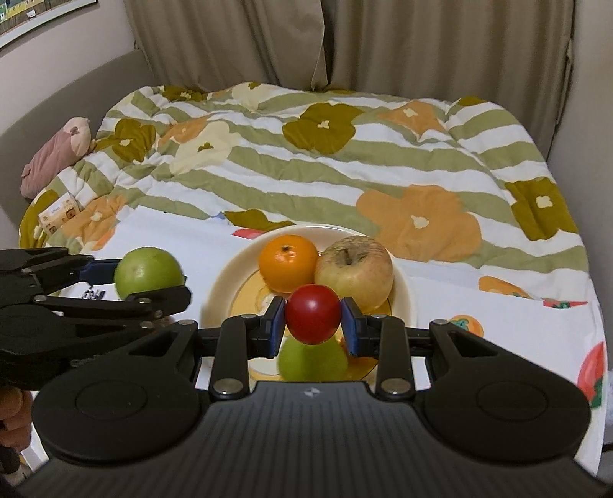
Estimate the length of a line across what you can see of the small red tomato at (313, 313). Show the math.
Real span ≈ 3.0 cm
Edge pixels: (313, 284), (313, 344)
Span in pixels = 344 − 284 = 60 px
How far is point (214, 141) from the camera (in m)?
0.895
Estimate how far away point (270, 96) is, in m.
1.068
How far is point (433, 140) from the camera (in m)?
0.767
